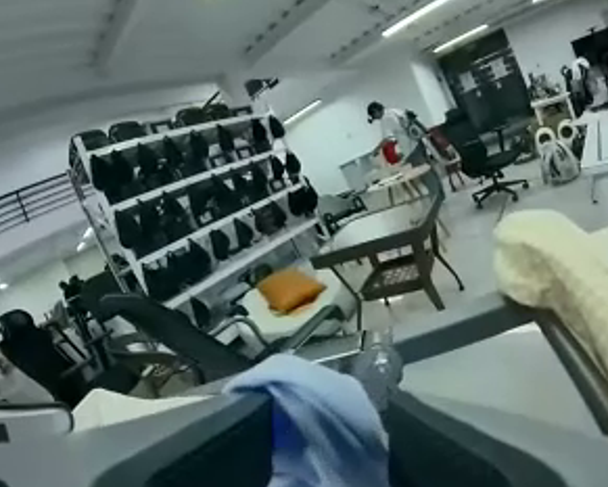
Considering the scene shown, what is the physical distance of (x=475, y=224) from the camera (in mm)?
2766

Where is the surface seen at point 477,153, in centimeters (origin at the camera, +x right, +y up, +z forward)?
(188.9, 98.2, 305.4)

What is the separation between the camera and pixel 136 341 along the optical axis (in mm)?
1921

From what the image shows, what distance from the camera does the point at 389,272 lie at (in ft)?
6.003

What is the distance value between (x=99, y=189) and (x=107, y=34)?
1.398 meters

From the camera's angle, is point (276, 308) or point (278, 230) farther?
point (278, 230)

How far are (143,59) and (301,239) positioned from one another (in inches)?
105.30

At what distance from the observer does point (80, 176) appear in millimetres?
2234

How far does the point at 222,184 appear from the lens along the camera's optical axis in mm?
2737

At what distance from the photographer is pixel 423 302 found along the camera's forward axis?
1971 mm

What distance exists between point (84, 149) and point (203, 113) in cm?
119.3

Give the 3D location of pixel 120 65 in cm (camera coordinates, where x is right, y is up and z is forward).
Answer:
(-179.6, 169.0, 255.9)

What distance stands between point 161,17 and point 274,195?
6.448 ft

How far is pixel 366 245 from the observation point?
4.729 feet

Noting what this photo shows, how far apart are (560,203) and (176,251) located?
10.573 feet

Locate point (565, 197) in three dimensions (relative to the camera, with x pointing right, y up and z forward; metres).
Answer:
(2.335, 0.402, 2.268)

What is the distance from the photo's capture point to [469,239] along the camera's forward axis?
8.308 ft

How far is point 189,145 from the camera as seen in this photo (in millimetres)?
2544

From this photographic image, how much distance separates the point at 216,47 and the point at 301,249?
8.728 feet

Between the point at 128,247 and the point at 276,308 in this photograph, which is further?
the point at 276,308
